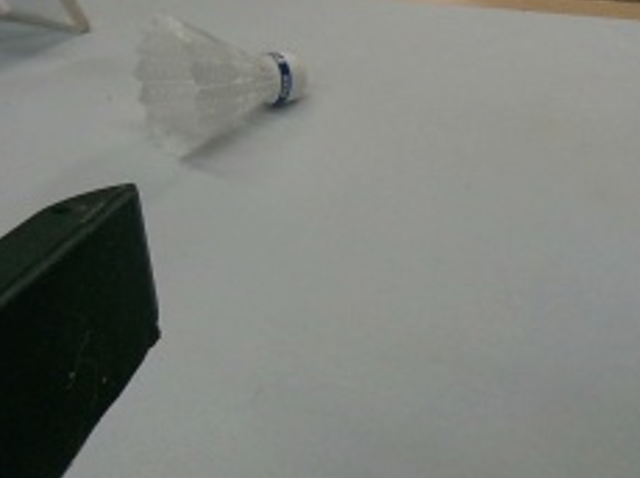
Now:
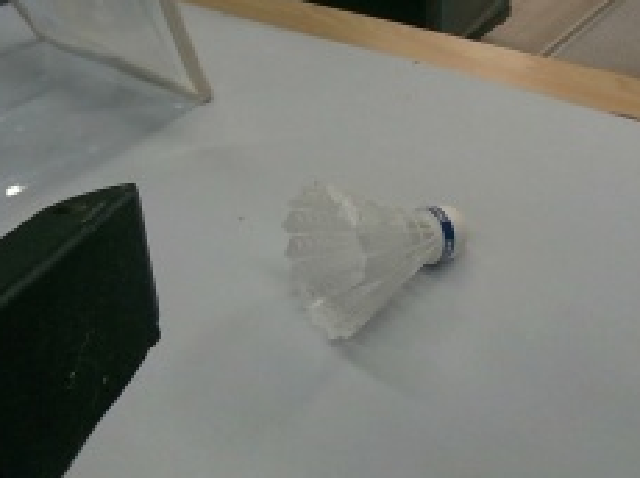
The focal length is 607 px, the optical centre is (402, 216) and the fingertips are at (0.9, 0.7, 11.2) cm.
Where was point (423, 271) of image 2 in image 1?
[265, 108]
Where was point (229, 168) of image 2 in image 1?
[102, 71]
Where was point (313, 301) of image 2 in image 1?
[167, 138]
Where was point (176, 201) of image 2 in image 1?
[48, 96]
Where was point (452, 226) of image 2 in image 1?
[291, 69]
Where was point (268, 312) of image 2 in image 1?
[127, 150]
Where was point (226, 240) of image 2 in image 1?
[93, 114]
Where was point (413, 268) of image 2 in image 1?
[252, 101]
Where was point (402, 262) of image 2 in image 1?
[241, 96]
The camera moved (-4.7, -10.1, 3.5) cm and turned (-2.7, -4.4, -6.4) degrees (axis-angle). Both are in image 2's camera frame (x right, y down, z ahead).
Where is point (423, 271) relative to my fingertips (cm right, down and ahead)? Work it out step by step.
Match in image 1: (265, 108)
Lens distortion: small
Corrected for the turn = (265, 108) rotated by (2.7, 4.4, 6.4) degrees = (326, 68)
Disparity in y = 68 − 271 = -203 px
Pixels from centre = 68 − 216 = -148 px
Depth = (focal length × move down − pixels from centre × move ahead) ÷ disparity = (607 × (-10.1) − (-148) × 3.5) ÷ (-203) = (-6130.7 − (-518)) ÷ (-203) = -5612.7 ÷ (-203) = 27.6 cm
Right of the camera = (x − centre x) × depth ÷ focal length = (423 − 402) × 27.6 ÷ 607 = 1.0 cm
Down from the camera = (y − centre y) × depth ÷ focal length = (271 − 216) × 27.6 ÷ 607 = 2.5 cm
Offset = (right, down, depth) − fingertips = (1.0, 2.5, 27.6) − (0.9, 0.7, 11.2) = (0.1, 1.8, 16.4) cm
Would closing now pinch that exact spot? no
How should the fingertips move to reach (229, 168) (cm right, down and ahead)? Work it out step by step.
Match in image 1: (102, 71)
Lens distortion: small
Corrected for the turn = (102, 71) rotated by (2.7, 4.4, 6.4) degrees = (173, 16)
Disparity in y = 16 − 168 = -152 px
Pixels from centre = 16 − 216 = -200 px
Depth = (focal length × move down − pixels from centre × move ahead) ÷ disparity = (607 × (-10.1) − (-200) × 3.5) ÷ (-152) = (-6130.7 − (-700)) ÷ (-152) = -5430.7 ÷ (-152) = 35.7 cm
Right of the camera = (x − centre x) × depth ÷ focal length = (229 − 402) × 35.7 ÷ 607 = -10.2 cm
Down from the camera = (y − centre y) × depth ÷ focal length = (168 − 216) × 35.7 ÷ 607 = -2.8 cm
Offset = (right, down, depth) − fingertips = (-10.2, -2.8, 35.7) − (0.9, 0.7, 11.2) = (-11.1, -3.5, 24.5) cm
Would closing now pinch that exact spot? no
